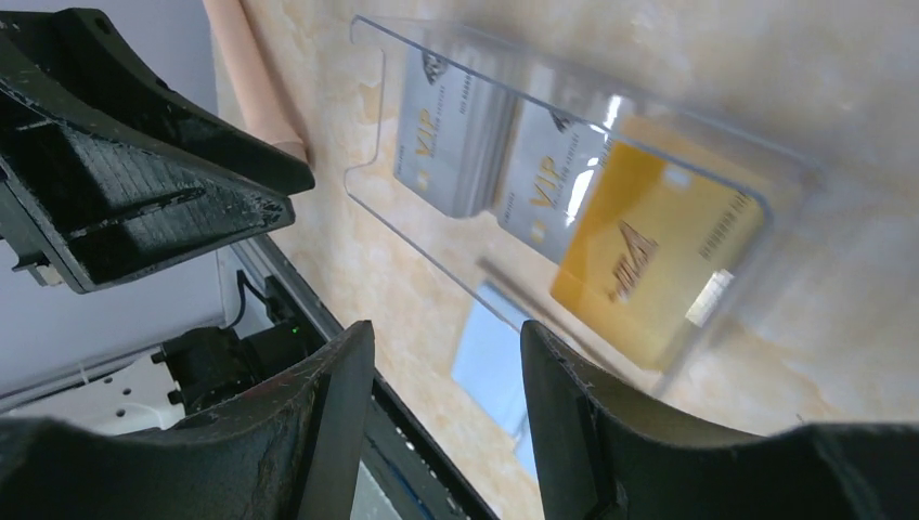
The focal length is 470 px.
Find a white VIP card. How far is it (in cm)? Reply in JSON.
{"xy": [559, 146], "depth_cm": 21.9}
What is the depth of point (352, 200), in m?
0.395
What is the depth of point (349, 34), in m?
0.328
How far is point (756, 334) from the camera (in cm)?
18.5
